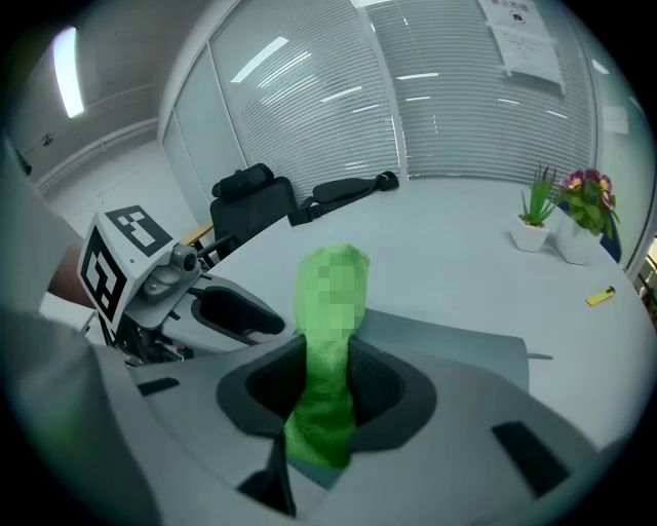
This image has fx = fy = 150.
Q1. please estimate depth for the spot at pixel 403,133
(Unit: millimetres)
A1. Its depth is about 532 millimetres.

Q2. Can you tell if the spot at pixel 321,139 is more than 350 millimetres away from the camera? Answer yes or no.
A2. Yes.

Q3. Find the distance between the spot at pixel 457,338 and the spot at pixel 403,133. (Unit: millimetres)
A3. My estimate is 803 millimetres.

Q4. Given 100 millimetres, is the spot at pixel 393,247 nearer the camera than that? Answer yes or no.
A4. No.

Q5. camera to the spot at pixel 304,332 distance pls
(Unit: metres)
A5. Close to 0.098 metres.

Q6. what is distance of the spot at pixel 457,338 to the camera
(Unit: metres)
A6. Maybe 0.099 metres.

